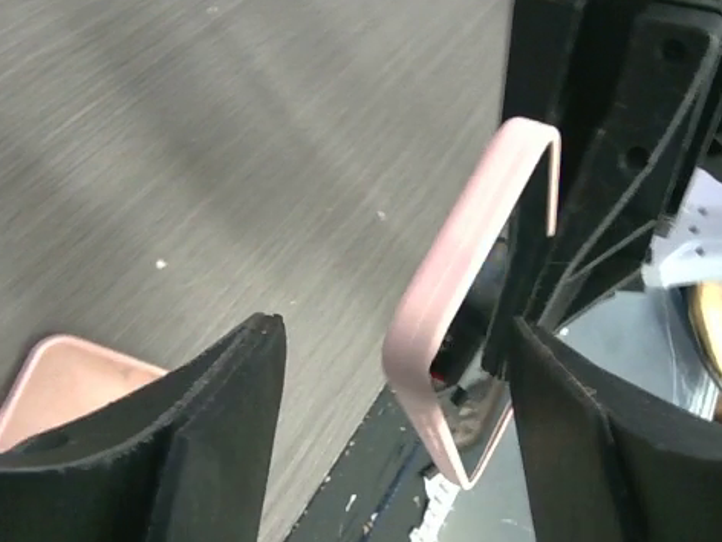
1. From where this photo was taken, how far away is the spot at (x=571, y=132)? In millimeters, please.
I'd say 199mm.
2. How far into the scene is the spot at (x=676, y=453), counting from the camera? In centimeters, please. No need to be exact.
Roughly 6cm from the viewpoint.
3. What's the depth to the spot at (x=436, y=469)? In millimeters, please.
Close to 498mm.
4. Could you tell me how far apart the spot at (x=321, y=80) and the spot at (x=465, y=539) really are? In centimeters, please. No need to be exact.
roughly 41cm
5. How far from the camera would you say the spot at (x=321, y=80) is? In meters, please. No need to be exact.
0.46m, roughly.
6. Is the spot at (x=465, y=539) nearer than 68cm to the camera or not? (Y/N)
Y
